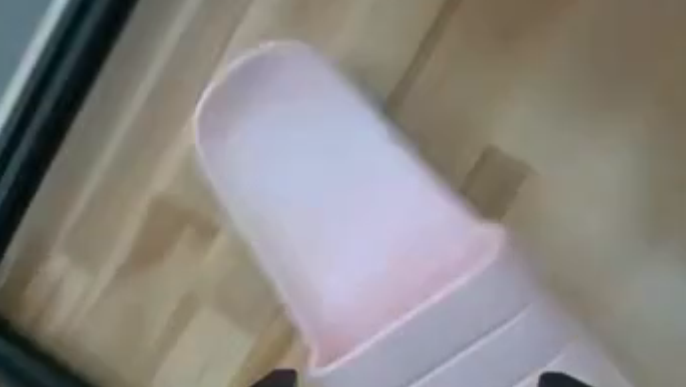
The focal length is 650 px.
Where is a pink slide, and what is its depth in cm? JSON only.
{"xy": [431, 326], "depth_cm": 25.9}
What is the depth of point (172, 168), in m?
0.33
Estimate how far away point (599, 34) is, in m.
0.29
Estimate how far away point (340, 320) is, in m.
0.31
